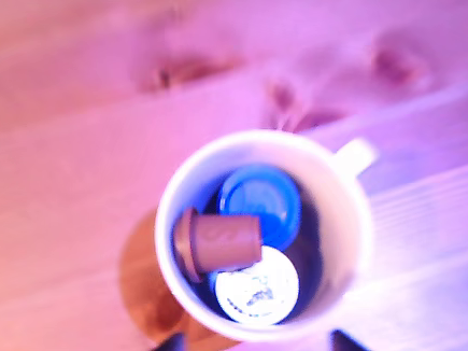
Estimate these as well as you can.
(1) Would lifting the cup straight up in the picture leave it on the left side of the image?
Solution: no
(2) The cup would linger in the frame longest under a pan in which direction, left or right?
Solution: right
